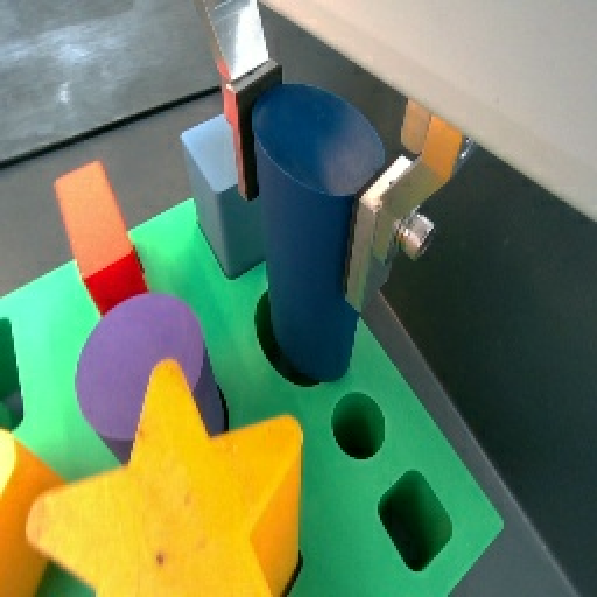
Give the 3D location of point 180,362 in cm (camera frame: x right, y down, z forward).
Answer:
(-4.3, 1.9, 14.2)

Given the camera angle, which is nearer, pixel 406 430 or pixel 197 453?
pixel 197 453

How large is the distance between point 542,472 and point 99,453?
23.4cm

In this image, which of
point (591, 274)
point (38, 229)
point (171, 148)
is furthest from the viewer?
point (171, 148)

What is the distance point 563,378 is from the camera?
0.606ft

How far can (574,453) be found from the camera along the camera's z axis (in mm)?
185

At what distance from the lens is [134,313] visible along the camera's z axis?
0.499 ft

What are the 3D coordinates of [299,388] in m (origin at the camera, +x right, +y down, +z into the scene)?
(0.004, 0.036, 0.193)

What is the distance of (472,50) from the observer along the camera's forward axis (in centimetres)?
6.2

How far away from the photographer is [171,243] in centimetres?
24.0

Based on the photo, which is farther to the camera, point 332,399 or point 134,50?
point 134,50

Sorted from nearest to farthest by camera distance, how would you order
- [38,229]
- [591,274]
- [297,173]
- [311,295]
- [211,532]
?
[211,532]
[297,173]
[311,295]
[591,274]
[38,229]

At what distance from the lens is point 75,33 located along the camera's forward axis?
367mm

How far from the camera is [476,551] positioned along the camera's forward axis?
0.511 feet

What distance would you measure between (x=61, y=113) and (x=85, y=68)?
0.042 meters

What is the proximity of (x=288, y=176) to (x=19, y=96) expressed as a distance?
372 mm

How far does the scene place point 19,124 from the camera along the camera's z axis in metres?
0.354

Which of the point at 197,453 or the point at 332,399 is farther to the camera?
the point at 332,399

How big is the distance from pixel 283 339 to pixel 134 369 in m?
0.070

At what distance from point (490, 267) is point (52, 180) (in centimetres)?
37.7

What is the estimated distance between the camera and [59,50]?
363mm

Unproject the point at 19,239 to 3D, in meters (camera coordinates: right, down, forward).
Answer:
(-0.234, -0.038, 0.310)

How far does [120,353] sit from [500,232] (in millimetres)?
199
